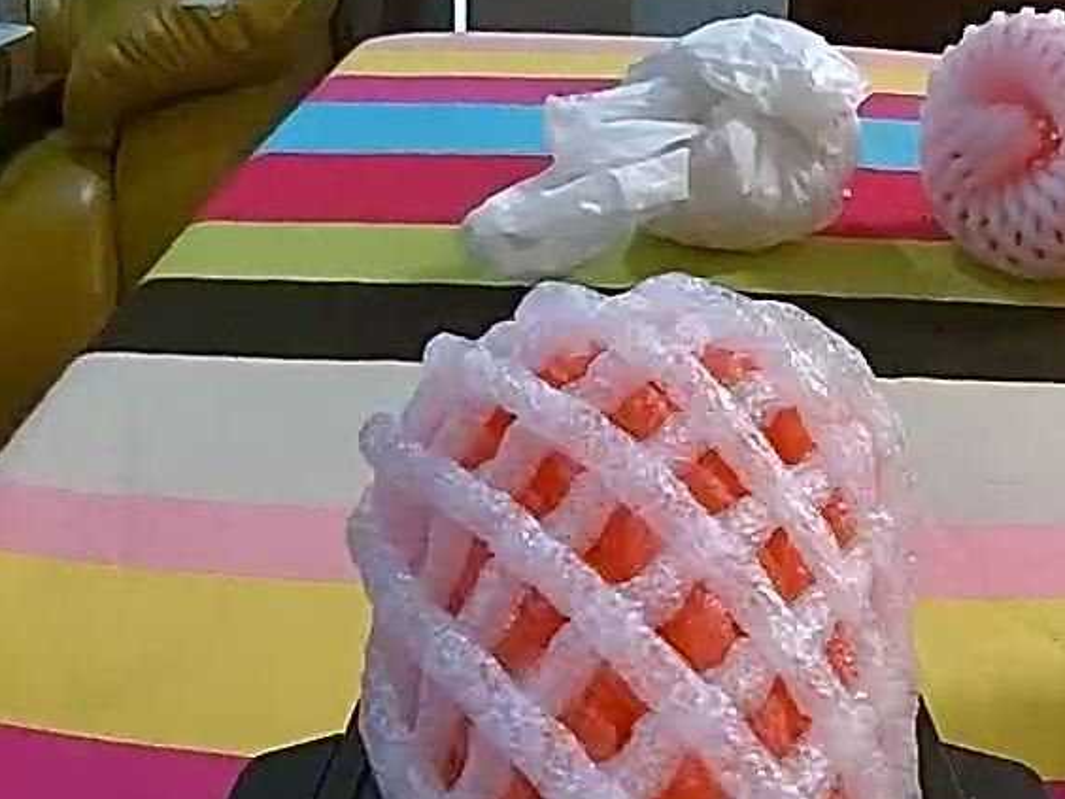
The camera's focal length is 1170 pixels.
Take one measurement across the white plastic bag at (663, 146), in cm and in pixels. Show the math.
Physical size ≈ 5.9 cm
Opposite edges: (649, 51), (678, 242)
Size in pixels = sqrt((678 - 649)^2 + (242 - 51)^2) = 193 px
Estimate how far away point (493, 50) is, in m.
0.558
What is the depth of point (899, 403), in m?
0.280
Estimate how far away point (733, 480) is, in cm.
9.1
